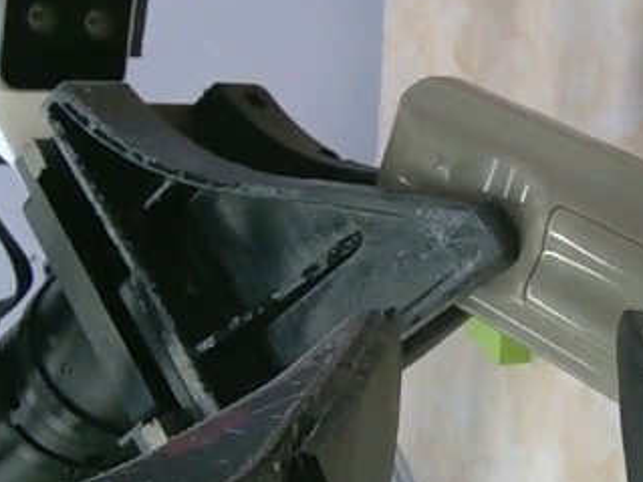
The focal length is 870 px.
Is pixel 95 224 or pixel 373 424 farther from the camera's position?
pixel 95 224

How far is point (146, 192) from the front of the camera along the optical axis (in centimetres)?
22.8

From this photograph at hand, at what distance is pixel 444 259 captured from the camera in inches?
7.46

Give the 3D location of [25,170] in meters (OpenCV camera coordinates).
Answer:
(-0.072, -0.018, 0.241)

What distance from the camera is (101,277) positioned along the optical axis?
23.3cm

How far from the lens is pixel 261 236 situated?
216 mm

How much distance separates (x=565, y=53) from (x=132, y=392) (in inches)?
7.33

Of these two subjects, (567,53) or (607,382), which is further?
(567,53)

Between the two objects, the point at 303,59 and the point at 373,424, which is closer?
the point at 373,424

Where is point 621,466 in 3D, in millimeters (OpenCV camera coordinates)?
(96, 73, 269)

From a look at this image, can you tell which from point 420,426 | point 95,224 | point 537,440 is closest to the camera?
point 95,224

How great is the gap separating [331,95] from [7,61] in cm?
45.7

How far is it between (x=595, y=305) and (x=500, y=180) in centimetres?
3.5

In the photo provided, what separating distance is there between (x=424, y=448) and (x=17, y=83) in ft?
1.14

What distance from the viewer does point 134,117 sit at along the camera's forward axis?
0.23m

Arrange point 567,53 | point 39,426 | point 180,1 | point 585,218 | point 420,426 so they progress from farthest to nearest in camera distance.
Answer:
point 180,1 > point 420,426 > point 567,53 > point 39,426 > point 585,218

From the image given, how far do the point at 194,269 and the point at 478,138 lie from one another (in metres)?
0.08

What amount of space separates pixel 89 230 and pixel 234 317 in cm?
4.5

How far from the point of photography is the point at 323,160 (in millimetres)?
250

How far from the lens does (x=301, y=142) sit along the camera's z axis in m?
0.26

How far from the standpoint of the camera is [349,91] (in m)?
0.70

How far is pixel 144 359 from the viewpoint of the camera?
0.748 ft

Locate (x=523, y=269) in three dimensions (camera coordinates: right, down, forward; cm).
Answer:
(4.3, 0.6, 18.3)
